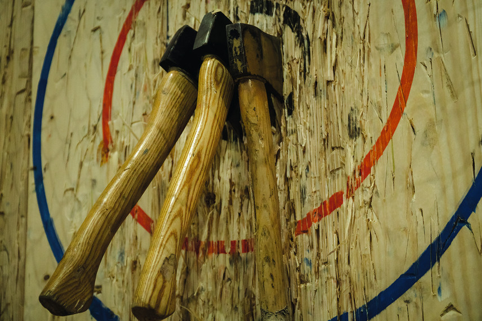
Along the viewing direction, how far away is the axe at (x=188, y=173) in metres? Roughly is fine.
0.49
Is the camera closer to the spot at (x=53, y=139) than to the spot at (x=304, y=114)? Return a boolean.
false
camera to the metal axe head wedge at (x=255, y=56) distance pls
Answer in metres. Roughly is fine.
0.55
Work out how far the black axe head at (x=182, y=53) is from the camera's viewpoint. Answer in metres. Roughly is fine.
0.57
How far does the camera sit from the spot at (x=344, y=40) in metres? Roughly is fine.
0.60
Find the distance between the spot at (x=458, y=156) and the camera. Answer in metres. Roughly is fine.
0.53
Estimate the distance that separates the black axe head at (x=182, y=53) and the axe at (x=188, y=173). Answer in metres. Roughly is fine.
0.17
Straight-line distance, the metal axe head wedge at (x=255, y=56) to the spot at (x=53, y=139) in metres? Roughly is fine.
0.41
